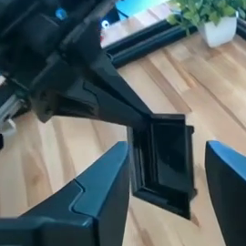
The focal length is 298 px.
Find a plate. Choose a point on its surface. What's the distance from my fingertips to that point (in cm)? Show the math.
Where the fingertips would meet: at (174, 156), depth ≈ 10.9 cm
Plate: at (162, 163), depth ≈ 20.6 cm
Ahead = object depth - fingertip depth = 20.6 - 10.9 = 9.7 cm
Right of the fingertips ≈ 0.1 cm
Down from the fingertips ≈ 2.1 cm
Distance = √(ahead² + right² + down²) = √(9.7² + 0.1² + 2.1²) = 9.9 cm
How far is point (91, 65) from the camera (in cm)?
20.3
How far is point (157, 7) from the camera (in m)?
0.774
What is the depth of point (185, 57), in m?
0.614
